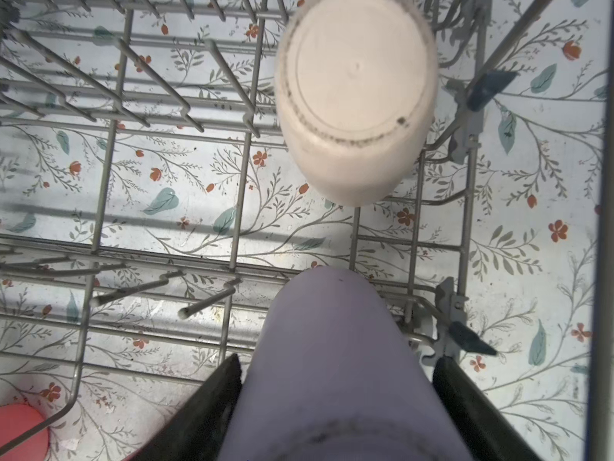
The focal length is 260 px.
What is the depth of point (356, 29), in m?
0.080
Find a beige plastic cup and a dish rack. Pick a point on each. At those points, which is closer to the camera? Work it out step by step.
Beige plastic cup: pixel (357, 67), depth ≈ 8.1 cm
Dish rack: pixel (39, 257), depth ≈ 23.4 cm
Depths: 8.1 < 23.4
Closer: beige plastic cup
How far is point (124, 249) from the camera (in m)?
0.229
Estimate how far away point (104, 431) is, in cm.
22.3
